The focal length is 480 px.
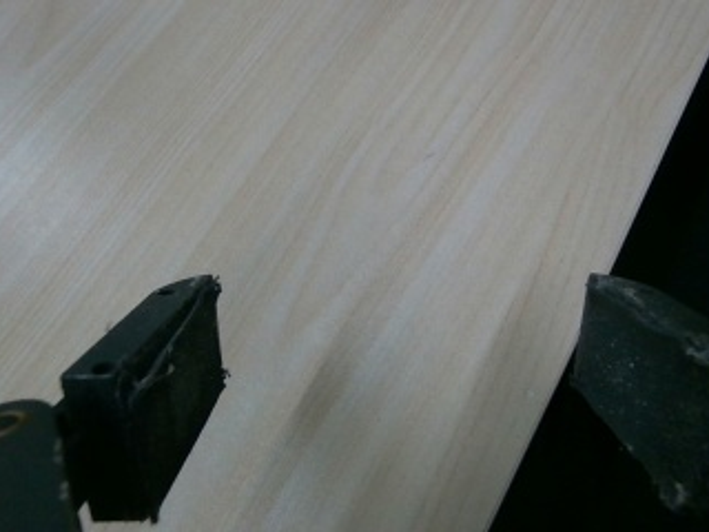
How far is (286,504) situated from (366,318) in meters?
0.049

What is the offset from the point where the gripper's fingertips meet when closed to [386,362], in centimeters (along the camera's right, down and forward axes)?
(-0.3, 1.7, 0.9)

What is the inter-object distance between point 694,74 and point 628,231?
55 mm

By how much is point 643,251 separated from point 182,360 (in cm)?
11.1

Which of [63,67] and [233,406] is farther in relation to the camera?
[63,67]

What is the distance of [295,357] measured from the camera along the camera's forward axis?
128mm

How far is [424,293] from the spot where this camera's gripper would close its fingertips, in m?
0.016

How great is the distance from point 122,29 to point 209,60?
5.0cm

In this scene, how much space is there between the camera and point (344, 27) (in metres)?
0.173

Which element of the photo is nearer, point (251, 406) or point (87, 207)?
point (251, 406)

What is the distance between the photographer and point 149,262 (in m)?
0.151

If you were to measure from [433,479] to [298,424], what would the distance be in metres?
0.035

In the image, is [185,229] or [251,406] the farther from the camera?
[185,229]

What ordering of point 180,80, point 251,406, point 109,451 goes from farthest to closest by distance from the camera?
point 180,80 > point 251,406 > point 109,451

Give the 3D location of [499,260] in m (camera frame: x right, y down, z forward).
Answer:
(0.038, -0.001, 0.127)

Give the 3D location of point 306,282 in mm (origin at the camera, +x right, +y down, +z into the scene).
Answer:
(-13, 5, 136)

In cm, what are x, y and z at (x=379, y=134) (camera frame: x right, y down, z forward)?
(0.8, -4.1, 15.1)

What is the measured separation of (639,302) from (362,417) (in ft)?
0.225

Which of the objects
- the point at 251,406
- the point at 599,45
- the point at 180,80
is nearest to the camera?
the point at 251,406

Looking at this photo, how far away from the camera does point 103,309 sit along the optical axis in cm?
14.8

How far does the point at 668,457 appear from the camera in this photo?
0.227 feet

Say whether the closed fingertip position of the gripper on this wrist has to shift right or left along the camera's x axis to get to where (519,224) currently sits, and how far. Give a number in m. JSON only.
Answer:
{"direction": "right", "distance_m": 0.033}

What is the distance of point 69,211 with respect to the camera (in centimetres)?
16.6

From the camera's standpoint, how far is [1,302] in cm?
15.7

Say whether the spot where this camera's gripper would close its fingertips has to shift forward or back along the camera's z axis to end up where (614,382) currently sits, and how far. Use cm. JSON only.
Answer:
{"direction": "back", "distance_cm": 3.3}

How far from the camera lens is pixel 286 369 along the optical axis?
0.419 feet

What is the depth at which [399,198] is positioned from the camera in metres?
0.140
